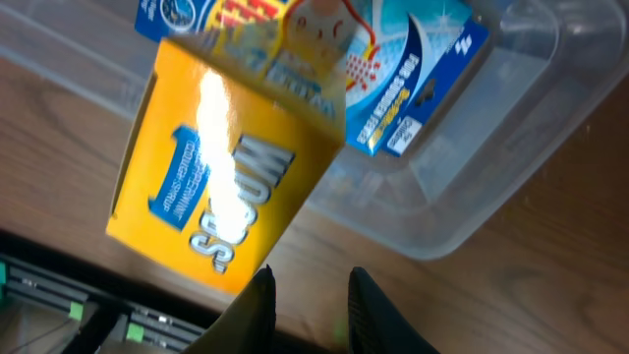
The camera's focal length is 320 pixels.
Input: Along the viewing direction, how far away is the blue box at [413, 80]?
Output: 18.8cm from the camera.
Input: whats closer to the camera point [222, 300] or the yellow box at [226, 177]
Output: The yellow box at [226, 177] is closer.
Input: From this vantage point, how far off is point [127, 169]?
Output: That's 7.1cm.
